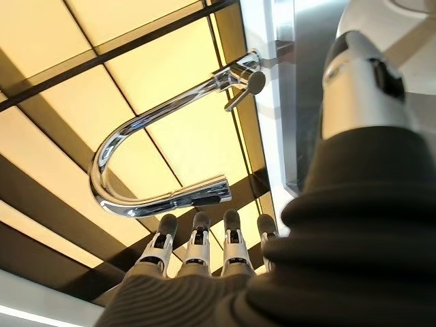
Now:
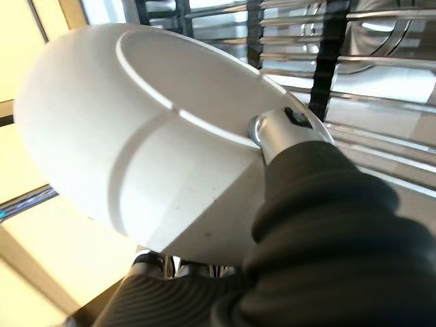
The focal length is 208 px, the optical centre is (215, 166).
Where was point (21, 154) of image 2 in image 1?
[169, 64]
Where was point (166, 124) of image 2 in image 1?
out of view
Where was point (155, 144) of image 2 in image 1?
out of view
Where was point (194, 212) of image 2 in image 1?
out of view
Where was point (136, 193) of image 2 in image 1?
out of view
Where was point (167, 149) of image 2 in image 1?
out of view
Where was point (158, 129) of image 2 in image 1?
out of view
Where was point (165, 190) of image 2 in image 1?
out of view
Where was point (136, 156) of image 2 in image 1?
out of view
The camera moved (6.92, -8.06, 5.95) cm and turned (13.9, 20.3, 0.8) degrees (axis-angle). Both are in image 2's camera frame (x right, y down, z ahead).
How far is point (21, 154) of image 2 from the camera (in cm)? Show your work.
In image 1: (169, 64)
Lens distortion: small
Corrected for the turn = (169, 64) rotated by (-13.9, -20.3, -0.8) degrees = (88, 112)
Shift in x = 88 − 21 = 67 px
Pixels from centre = 88 − 215 = -127 px
Depth = (focal length × move right − pixels from centre × move ahead) / shift = (208 × 6.92 − (-127) × 5.95) / 67 = (1439.36 − (-755.65)) / 67 = 2195.01 / 67 = 32.8 cm
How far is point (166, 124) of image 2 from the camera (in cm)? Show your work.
In image 1: out of view, so can't triangulate
Depth ≈ 9.4 cm
